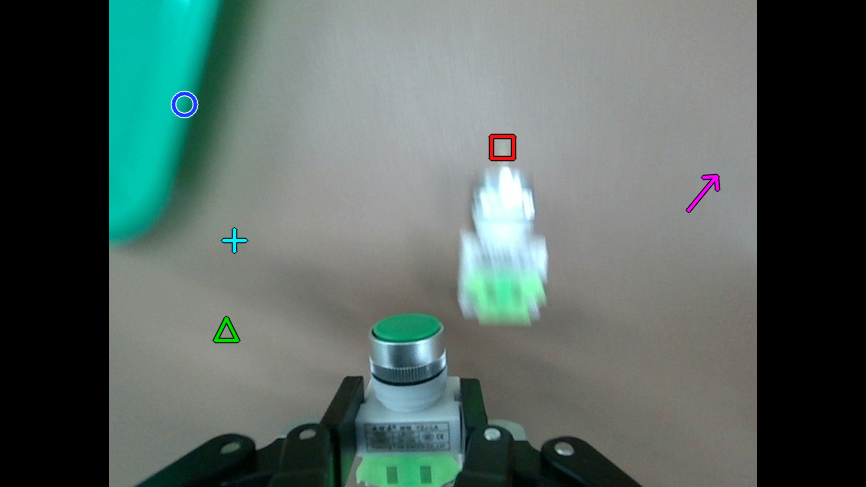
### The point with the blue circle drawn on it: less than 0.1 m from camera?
Nope.

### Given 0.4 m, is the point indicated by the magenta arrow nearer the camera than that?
Yep.

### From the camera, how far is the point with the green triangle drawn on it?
0.212 m.

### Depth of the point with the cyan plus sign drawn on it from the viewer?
0.205 m.

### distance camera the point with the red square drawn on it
0.201 m.

